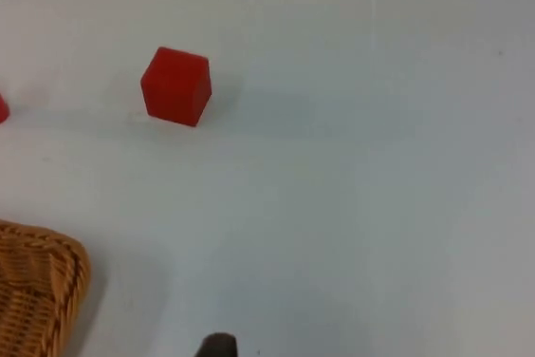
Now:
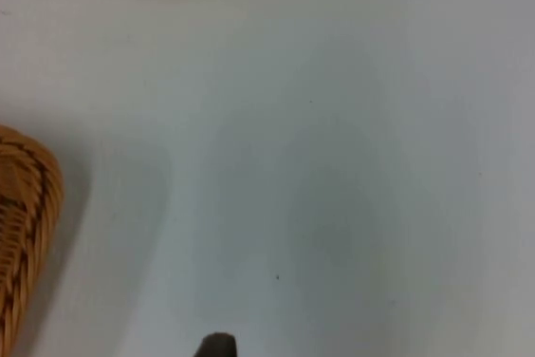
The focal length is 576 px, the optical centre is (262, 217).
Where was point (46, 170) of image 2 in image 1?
[78, 259]
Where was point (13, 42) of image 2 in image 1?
[52, 177]
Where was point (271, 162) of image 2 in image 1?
[254, 261]
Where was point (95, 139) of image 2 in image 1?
[113, 246]
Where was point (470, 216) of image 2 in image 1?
[414, 300]
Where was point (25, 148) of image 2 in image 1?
[63, 243]
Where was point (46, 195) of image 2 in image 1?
[78, 277]
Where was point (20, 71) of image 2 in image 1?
[56, 198]
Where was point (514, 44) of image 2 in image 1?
[437, 173]
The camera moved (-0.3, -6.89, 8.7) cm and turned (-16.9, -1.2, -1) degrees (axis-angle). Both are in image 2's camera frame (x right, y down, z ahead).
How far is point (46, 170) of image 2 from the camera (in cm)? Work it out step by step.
Same point in image 1: (78, 259)
Lens distortion: small
Without the rotation = (78, 259) rotated by (16.9, 1.2, 1) degrees = (88, 84)
Parallax in y = 84 - 170 = -86 px
Pixels from centre = 84 - 217 = -133 px
Depth = (focal length * move down - pixels from centre * move ahead) / parallax = (576 * (-6.89) - (-133) * 8.7) / (-86) = (-3968.64 - (-1157.1)) / (-86) = -2811.54 / (-86) = 32.7 cm
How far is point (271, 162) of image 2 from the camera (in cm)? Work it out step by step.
Same point in image 1: (254, 261)
Lens distortion: small
Without the rotation = (254, 261) rotated by (16.9, 1.2, 1) degrees = (267, 89)
Parallax in y = 89 - 162 = -73 px
Pixels from centre = 89 - 217 = -128 px
Depth = (focal length * move down - pixels from centre * move ahead) / parallax = (576 * (-6.89) - (-128) * 8.7) / (-73) = (-3968.64 - (-1113.6)) / (-73) = -2855.04 / (-73) = 39.1 cm
